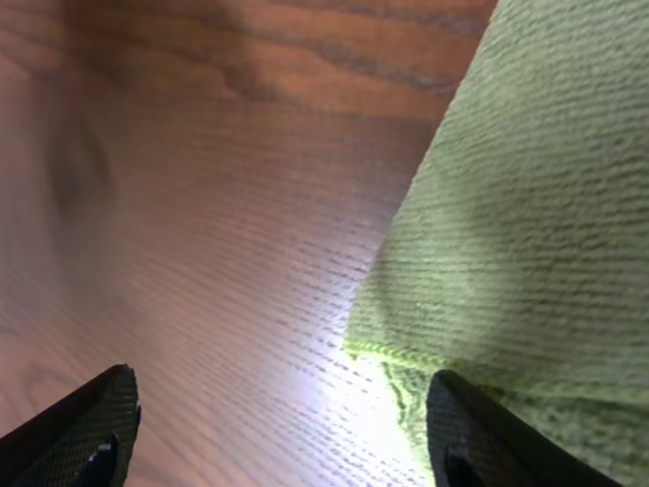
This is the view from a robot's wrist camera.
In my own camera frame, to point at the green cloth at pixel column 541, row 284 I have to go up.
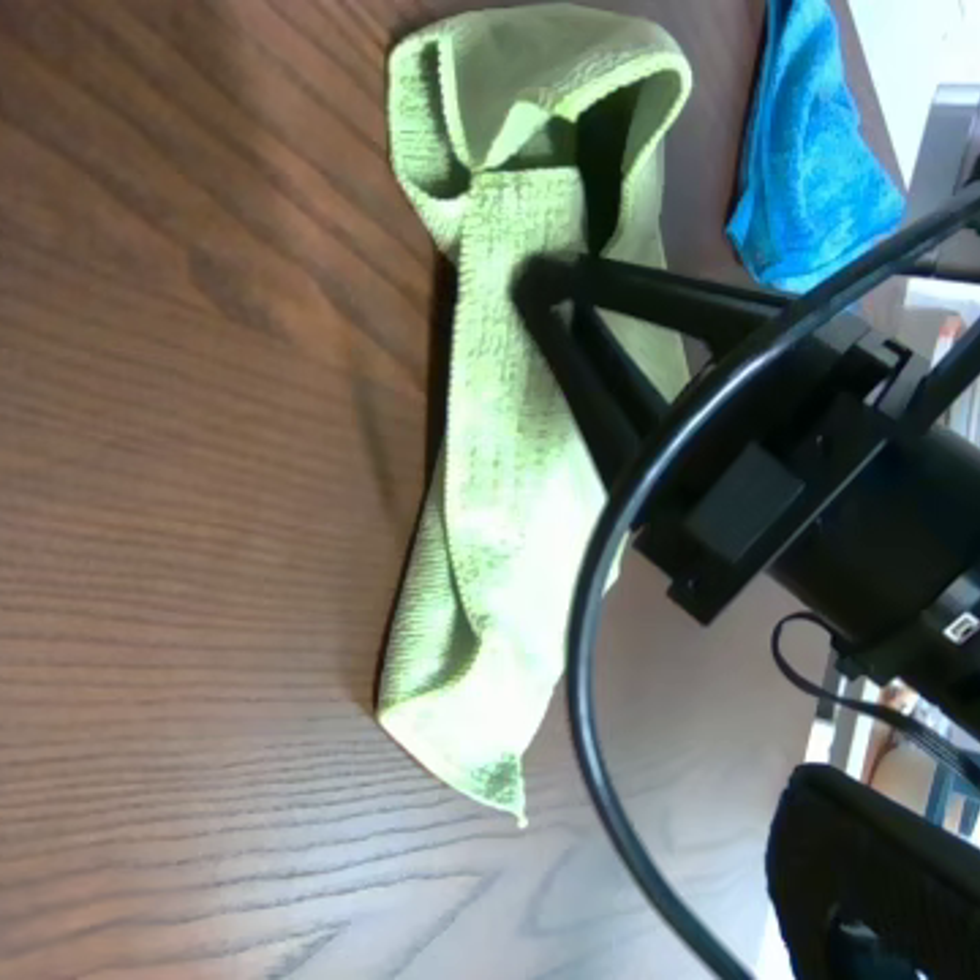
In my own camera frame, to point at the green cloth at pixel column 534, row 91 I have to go up.
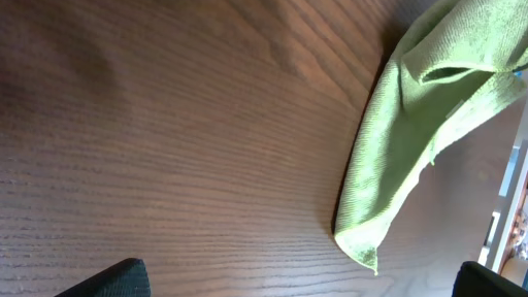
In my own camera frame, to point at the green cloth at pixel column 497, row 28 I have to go up.
